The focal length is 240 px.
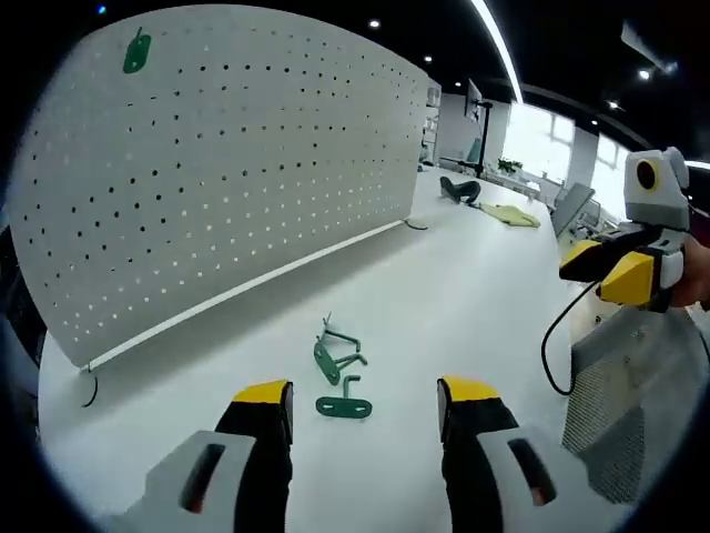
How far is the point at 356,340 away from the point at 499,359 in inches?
6.61

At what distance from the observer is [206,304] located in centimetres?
25.8

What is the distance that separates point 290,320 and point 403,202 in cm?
37.8

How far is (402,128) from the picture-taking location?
39.4 centimetres

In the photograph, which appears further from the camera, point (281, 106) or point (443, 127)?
point (443, 127)

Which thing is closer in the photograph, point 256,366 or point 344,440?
point 344,440

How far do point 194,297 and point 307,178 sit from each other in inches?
8.51

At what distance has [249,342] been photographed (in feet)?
0.73

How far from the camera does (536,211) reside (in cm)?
99.9

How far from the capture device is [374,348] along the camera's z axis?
0.775 feet

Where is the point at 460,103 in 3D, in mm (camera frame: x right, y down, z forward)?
(2285, -3857, 4014)

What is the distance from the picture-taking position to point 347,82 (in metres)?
0.26

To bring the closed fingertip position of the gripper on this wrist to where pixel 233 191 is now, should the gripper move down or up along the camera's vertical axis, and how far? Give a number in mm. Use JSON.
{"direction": "up", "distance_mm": 141}

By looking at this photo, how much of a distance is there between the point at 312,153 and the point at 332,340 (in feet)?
0.78

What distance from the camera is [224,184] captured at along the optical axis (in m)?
0.21

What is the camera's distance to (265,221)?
27.9 centimetres

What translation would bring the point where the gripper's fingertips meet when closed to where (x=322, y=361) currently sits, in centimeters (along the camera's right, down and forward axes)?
(-3.3, 3.1, 7.8)

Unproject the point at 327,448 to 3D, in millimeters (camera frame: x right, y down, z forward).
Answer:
(-26, 136, 143)

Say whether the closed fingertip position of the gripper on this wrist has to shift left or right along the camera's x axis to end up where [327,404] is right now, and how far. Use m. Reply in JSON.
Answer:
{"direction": "left", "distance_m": 0.024}

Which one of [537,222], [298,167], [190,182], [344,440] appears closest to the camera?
[344,440]

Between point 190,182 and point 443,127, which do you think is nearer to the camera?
point 190,182

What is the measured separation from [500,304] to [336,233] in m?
0.29

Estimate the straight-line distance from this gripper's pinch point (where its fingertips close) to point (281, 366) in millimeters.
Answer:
116

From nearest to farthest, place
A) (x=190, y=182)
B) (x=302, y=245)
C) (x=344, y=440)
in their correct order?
(x=344, y=440) < (x=190, y=182) < (x=302, y=245)

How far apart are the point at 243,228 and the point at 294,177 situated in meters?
0.09

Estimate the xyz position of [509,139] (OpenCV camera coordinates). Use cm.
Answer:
(337.4, -301.4, 392.0)

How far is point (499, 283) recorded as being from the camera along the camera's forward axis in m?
0.36
